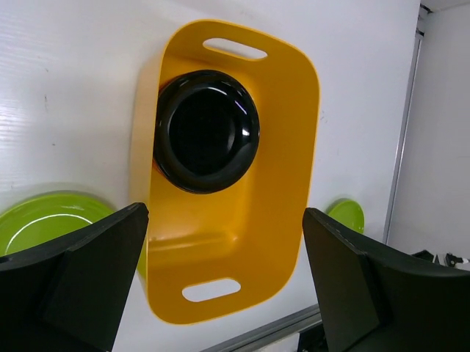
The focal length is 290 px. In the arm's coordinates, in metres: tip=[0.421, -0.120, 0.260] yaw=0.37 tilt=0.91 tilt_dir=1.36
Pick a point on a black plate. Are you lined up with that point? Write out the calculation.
Black plate: pixel (207, 130)
Spot straight below the gripper: (143, 177)
Gap right in the picture ≈ 0.103 m
Gap up in the picture ≈ 0.042 m
Picture right, in the arm's axes = (cos(yaw), sin(yaw)) = (cos(0.37), sin(0.37)) = (0.932, 0.362)
Picture up, in the arm's axes = (-sin(yaw), cos(yaw)) = (-0.362, 0.932)
Move = gap right · picture right + gap up · picture up = 0.103 · (0.932, 0.362) + 0.042 · (-0.362, 0.932) = (0.081, 0.076) m
Target = tip + move = (0.421, -0.120) + (0.081, 0.076) = (0.502, -0.044) m
Distance to move = √(0.081² + 0.076²) = 0.111 m
Lined up (within 0.02 m)? 0.111 ≥ 0.02, so no
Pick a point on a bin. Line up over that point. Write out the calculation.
Bin: pixel (286, 169)
Spot straight below the gripper: (143, 177)
Gap right in the picture ≈ 0.210 m
Gap up in the picture ≈ -0.009 m, after correcting for the viewing angle (in raw pixels, the point is above the landing spot)
Picture right, in the arm's axes = (cos(yaw), sin(yaw)) = (cos(0.37), sin(0.37)) = (0.932, 0.362)
Picture up, in the arm's axes = (-sin(yaw), cos(yaw)) = (-0.362, 0.932)
Move = gap right · picture right + gap up · picture up = 0.210 · (0.932, 0.362) + (-0.009) · (-0.362, 0.932) = (0.199, 0.068) m
Target = tip + move = (0.421, -0.120) + (0.199, 0.068) = (0.620, -0.052) m
Distance to move = √(0.199² + 0.068²) = 0.210 m
Lined up before the move (within 0.02 m)? 0.210 ≥ 0.02, so no
